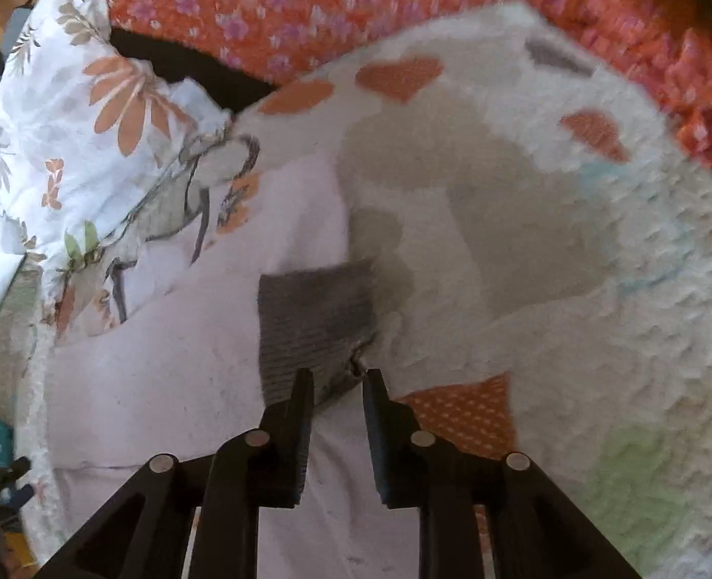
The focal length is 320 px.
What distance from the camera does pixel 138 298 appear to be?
0.836 ft

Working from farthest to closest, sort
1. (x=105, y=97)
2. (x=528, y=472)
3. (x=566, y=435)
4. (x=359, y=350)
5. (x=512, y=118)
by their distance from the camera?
(x=105, y=97)
(x=512, y=118)
(x=359, y=350)
(x=566, y=435)
(x=528, y=472)

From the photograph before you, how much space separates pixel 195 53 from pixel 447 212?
14.68 inches

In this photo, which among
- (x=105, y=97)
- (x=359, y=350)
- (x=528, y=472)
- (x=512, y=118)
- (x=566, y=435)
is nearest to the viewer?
(x=528, y=472)

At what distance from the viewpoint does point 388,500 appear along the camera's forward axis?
0.07m

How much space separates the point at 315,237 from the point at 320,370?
84mm

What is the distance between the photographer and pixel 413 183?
19.8 centimetres

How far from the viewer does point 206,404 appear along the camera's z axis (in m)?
0.17

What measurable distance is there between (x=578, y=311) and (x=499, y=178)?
9.6 cm

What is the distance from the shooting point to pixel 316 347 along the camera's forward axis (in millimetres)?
155

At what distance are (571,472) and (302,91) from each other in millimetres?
392

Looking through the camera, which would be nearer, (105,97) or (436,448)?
(436,448)

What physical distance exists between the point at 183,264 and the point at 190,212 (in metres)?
0.07

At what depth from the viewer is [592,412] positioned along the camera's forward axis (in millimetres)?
113

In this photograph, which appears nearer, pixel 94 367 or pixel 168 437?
pixel 168 437

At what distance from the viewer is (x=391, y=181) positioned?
0.20 m

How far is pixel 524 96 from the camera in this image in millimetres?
194

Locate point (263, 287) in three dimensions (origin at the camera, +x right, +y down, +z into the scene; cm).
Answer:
(-5.2, -0.1, 17.2)

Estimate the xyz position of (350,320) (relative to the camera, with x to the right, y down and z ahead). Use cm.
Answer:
(-0.3, 1.6, 16.2)

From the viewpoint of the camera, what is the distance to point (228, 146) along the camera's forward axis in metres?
0.29

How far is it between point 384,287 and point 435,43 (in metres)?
0.29

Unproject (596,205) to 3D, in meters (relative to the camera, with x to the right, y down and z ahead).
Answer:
(0.154, -0.053, 0.151)

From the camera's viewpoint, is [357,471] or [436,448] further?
[357,471]
